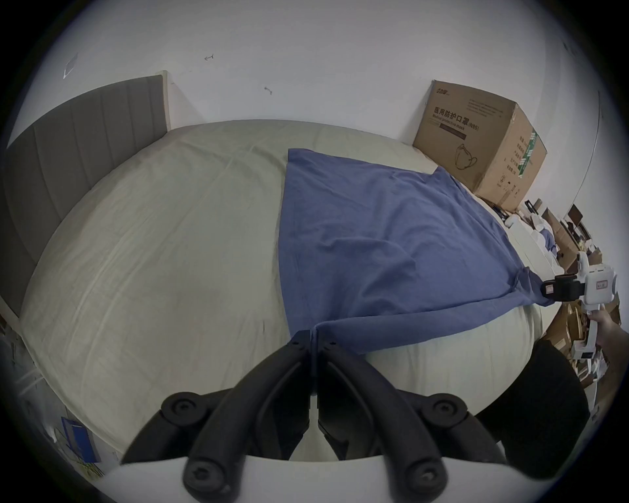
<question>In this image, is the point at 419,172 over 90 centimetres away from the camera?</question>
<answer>no</answer>
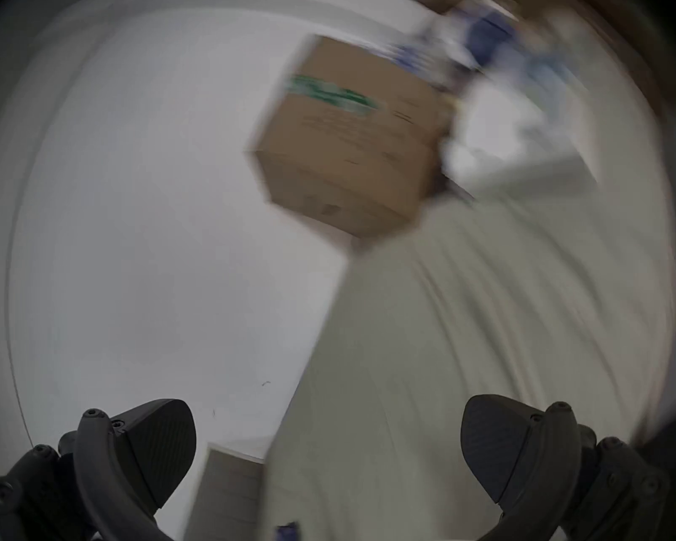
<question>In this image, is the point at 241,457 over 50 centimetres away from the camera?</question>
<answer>yes</answer>
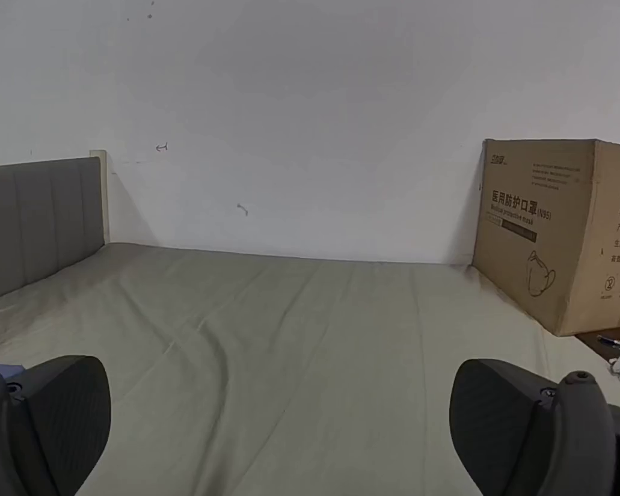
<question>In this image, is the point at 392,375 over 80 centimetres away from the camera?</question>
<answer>no</answer>
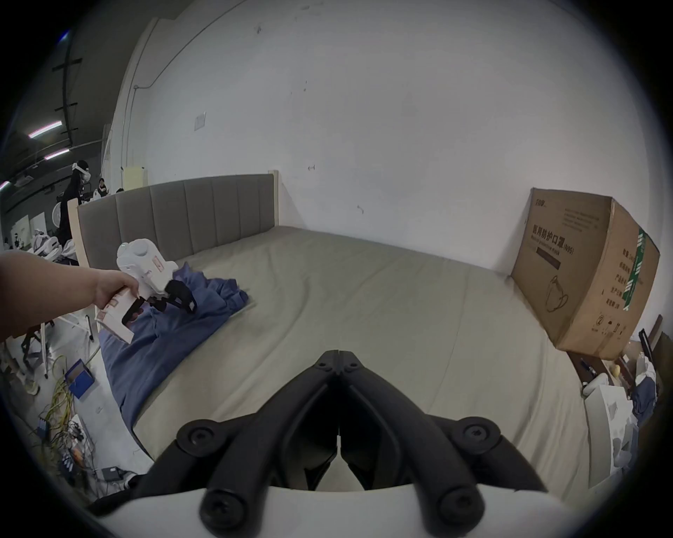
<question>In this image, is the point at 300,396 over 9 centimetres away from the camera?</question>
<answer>no</answer>
